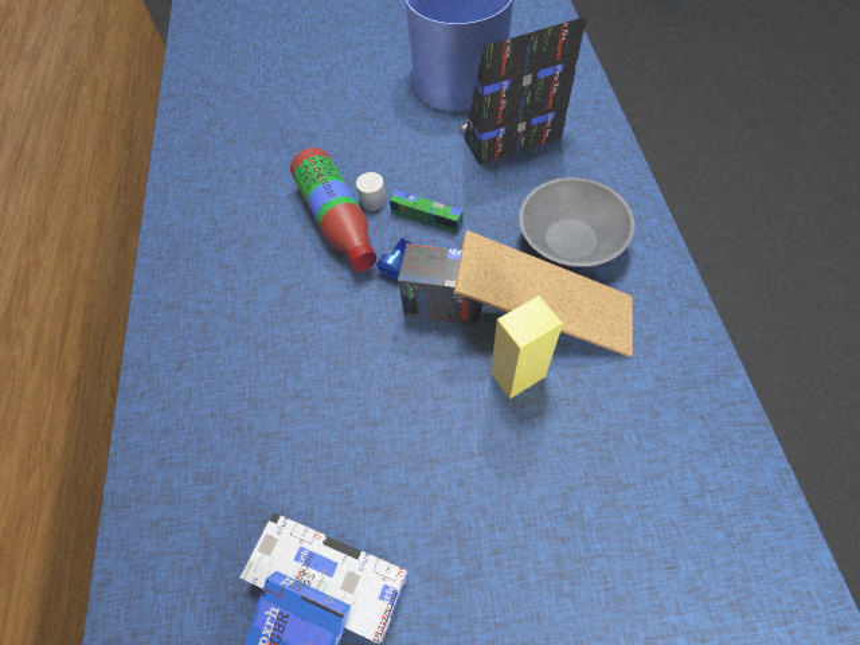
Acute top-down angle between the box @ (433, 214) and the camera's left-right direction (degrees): 24 degrees
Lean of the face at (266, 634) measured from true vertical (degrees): 64 degrees
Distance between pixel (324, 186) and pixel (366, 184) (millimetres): 52 millimetres
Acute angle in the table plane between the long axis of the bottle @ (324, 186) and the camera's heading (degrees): 23 degrees
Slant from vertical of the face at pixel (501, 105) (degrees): 0 degrees
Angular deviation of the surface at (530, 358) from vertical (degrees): 0 degrees
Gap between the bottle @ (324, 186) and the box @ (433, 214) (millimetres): 37 millimetres
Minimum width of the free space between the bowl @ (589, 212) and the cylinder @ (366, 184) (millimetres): 168 millimetres
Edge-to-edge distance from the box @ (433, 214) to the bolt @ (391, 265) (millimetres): 44 millimetres
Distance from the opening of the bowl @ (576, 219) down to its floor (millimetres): 33 millimetres
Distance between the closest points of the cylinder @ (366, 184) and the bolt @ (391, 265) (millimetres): 67 millimetres
